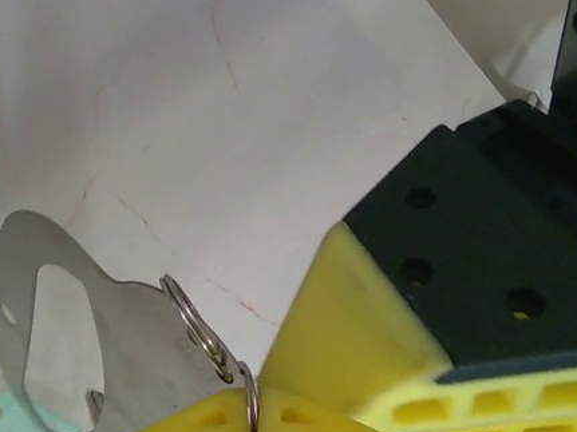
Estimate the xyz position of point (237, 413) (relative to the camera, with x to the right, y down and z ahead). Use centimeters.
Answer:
(-0.8, 3.0, 8.0)

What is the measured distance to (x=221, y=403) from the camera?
8.3 centimetres

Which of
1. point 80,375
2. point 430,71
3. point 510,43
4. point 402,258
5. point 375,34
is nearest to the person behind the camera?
point 402,258

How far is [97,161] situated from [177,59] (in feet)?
0.322

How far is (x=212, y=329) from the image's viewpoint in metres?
0.276

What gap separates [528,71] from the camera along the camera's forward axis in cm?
64.8

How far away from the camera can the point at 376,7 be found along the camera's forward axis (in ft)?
1.674

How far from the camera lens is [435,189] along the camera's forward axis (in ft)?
0.337

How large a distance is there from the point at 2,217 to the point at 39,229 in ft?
0.057

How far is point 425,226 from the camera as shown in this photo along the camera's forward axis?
9.7 cm

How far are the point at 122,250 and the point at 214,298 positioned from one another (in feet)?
0.188

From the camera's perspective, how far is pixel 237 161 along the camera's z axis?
13.10 inches

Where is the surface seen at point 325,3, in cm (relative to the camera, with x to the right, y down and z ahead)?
(3.2, -18.4, 46.1)

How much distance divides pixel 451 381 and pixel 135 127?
0.830 ft

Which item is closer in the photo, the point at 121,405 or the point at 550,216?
the point at 550,216

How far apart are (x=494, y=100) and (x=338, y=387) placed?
56.1 centimetres

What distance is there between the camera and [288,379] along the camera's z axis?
0.329ft

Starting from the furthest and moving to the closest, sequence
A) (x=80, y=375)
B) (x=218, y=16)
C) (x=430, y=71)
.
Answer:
1. (x=430, y=71)
2. (x=218, y=16)
3. (x=80, y=375)

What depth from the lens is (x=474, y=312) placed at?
8.5 centimetres

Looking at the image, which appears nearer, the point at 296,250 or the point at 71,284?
the point at 71,284

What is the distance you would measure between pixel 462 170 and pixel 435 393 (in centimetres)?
4.3

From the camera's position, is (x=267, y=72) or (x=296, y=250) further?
(x=267, y=72)

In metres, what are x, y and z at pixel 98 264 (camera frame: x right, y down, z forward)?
(-0.094, 0.024, 0.253)
